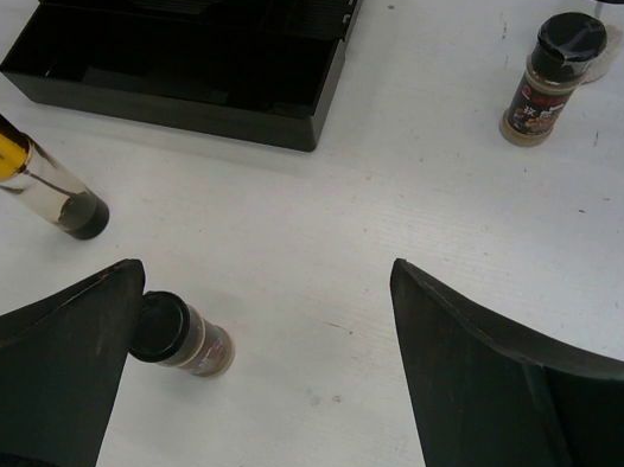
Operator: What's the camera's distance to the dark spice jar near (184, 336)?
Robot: The range from the camera to the dark spice jar near (184, 336) is 25.8 centimetres.
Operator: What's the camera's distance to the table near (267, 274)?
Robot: The range from the camera to the table near (267, 274) is 37.5 centimetres.
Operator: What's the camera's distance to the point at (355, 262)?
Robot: The range from the camera to the point at (355, 262) is 37.1 centimetres.
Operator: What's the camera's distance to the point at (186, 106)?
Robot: The range from the camera to the point at (186, 106) is 39.3 centimetres.
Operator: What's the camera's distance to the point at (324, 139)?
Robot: The range from the camera to the point at (324, 139) is 41.8 centimetres.
